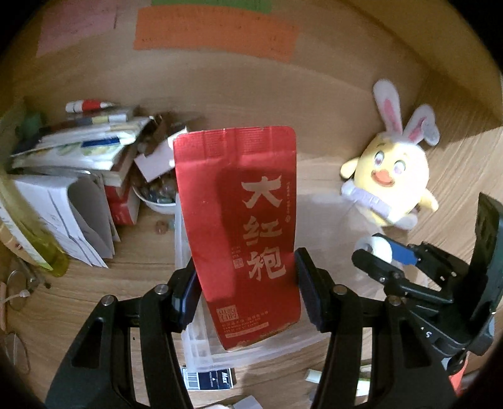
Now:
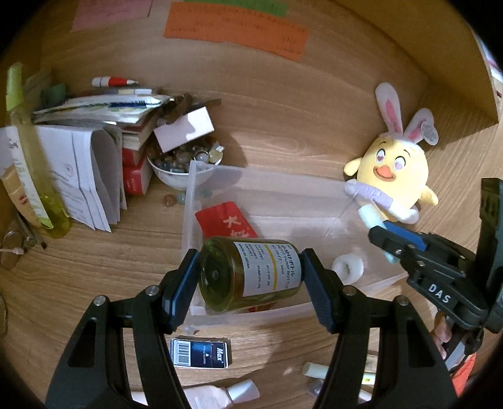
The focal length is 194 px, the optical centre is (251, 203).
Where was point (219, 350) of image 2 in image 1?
[224, 374]
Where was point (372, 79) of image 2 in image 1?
[369, 75]
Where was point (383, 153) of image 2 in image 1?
[381, 156]
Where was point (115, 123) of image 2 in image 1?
[89, 171]
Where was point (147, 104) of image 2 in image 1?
[121, 139]
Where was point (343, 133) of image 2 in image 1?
[338, 135]
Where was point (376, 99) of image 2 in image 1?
[373, 97]
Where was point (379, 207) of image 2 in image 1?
[376, 215]
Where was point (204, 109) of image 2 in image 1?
[186, 129]
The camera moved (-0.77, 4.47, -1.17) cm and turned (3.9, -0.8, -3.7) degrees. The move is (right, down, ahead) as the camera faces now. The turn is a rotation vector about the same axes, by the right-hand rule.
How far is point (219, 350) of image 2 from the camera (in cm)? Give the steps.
Match in image 1: (224, 374)
Lens distortion: too large to triangulate
Estimated depth ≈ 13.5 cm
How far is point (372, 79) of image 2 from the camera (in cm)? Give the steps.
Match in image 1: (369, 75)
Lens distortion: too large to triangulate
Estimated depth ≈ 25.6 cm
